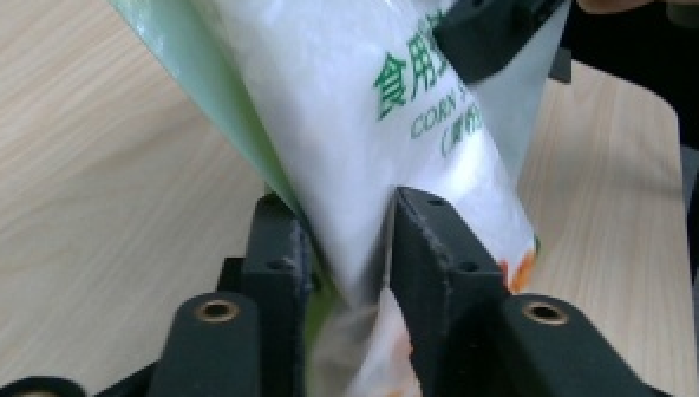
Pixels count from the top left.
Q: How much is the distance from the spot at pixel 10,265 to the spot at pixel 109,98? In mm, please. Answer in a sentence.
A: Going straight from the spot at pixel 10,265 to the spot at pixel 109,98 covers 100 millimetres.
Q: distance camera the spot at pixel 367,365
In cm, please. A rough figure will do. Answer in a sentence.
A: In camera coordinates, the spot at pixel 367,365 has a depth of 10 centimetres.
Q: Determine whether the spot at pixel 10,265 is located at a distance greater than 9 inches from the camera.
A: No.
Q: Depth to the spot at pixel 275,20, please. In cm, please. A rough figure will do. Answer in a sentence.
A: The range from the camera to the spot at pixel 275,20 is 8 centimetres.
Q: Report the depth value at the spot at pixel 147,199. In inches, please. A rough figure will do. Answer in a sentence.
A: From the viewpoint of this photo, the spot at pixel 147,199 is 8 inches away.
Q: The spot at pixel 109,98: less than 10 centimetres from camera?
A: No.
